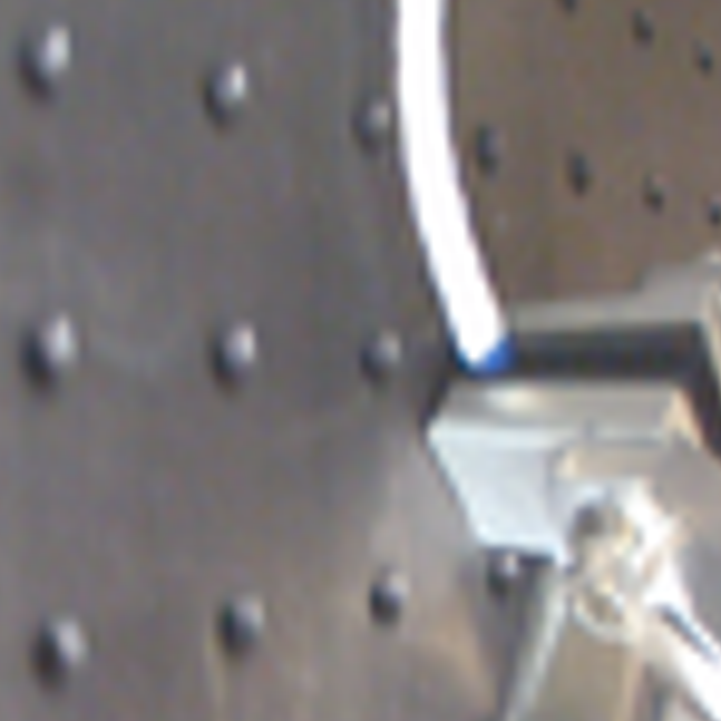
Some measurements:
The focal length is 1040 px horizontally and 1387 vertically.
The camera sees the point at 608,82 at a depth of 7.2 in.
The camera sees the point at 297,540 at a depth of 5.1 in.
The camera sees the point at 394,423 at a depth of 5.6 in.
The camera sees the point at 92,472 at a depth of 4.3 in.
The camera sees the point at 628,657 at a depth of 5.8 in.
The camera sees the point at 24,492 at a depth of 4.1 in.
